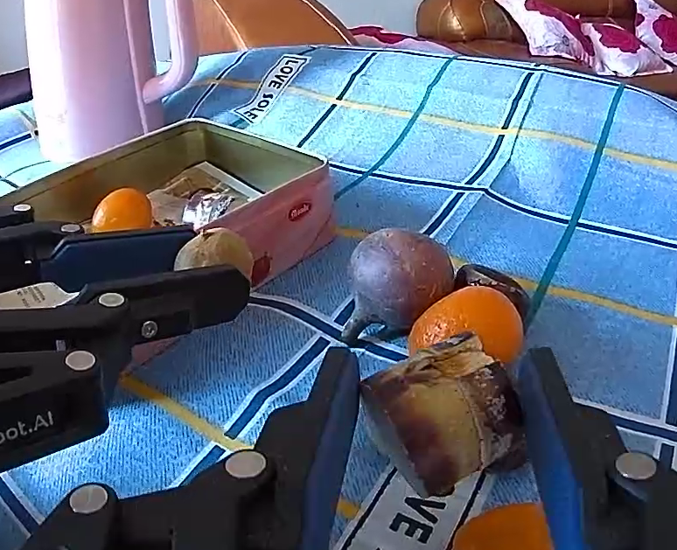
At which pixel can you see the cut chunk, and how far away, in metres? -> [444, 423], 0.107 meters
I'd like the distance from the camera to pixel [375, 500]. -> Maybe 0.174 meters.
